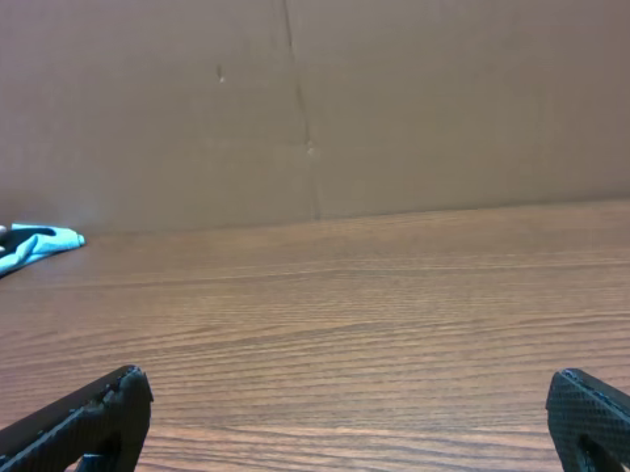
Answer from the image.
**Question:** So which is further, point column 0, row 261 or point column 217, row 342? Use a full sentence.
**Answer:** Of point column 0, row 261 and point column 217, row 342, the one farther from the camera is point column 0, row 261.

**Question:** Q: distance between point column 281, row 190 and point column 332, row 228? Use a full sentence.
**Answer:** The distance separating point column 281, row 190 and point column 332, row 228 is roughly 9.8cm.

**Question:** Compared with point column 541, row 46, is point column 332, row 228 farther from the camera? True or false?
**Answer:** True

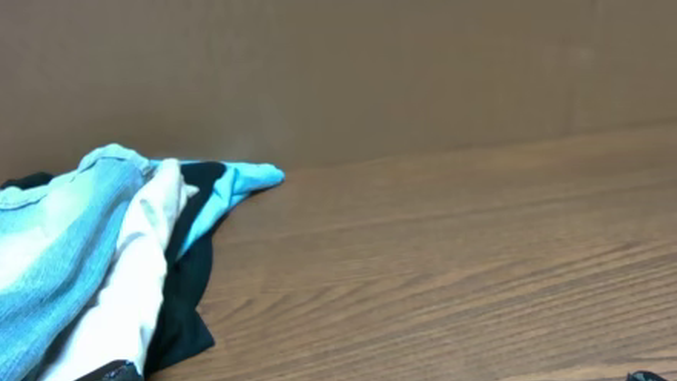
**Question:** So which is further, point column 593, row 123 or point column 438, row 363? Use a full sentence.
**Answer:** Of point column 593, row 123 and point column 438, row 363, the one farther from the camera is point column 593, row 123.

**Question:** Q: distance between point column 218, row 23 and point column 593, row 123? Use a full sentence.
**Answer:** The distance separating point column 218, row 23 and point column 593, row 123 is roughly 48.1cm.

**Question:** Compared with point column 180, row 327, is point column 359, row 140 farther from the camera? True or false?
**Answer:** True

